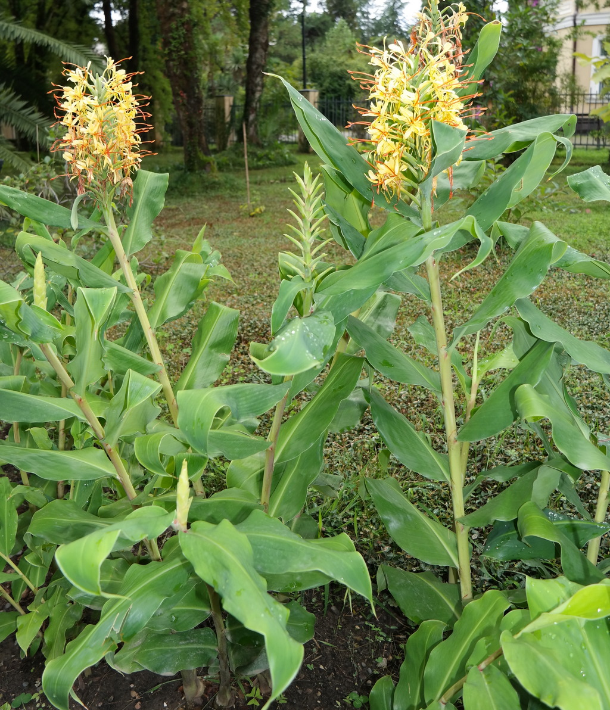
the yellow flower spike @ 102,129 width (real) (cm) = 19.3
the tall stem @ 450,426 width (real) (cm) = 2.3
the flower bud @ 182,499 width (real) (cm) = 2.4
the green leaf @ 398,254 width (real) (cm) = 8.6
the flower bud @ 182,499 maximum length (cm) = 10.9
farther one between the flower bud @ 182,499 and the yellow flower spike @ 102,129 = yellow flower spike
